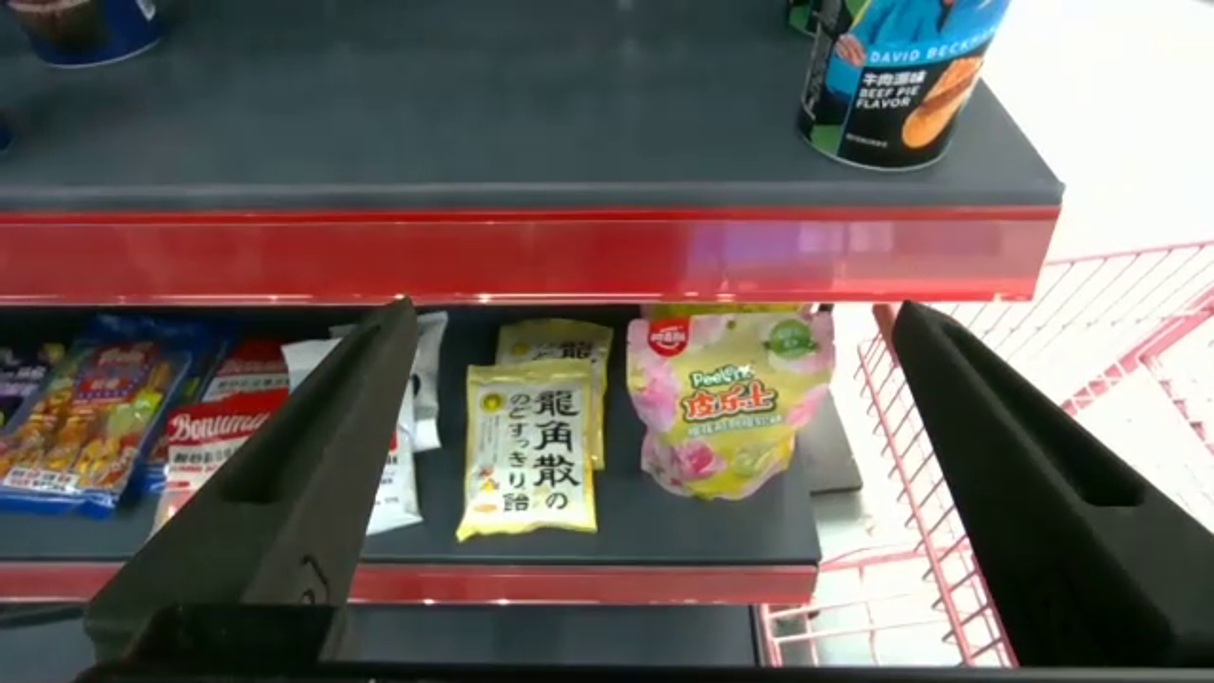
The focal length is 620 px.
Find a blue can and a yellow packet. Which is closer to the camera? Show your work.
Blue can: at (82, 31), depth: about 32.2 cm
Yellow packet: at (528, 477), depth: about 60.4 cm
Comparison: 32.2 < 60.4
Closer to the camera: blue can
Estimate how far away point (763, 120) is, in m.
0.278
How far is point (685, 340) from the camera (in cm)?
51.0
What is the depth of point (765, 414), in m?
0.532
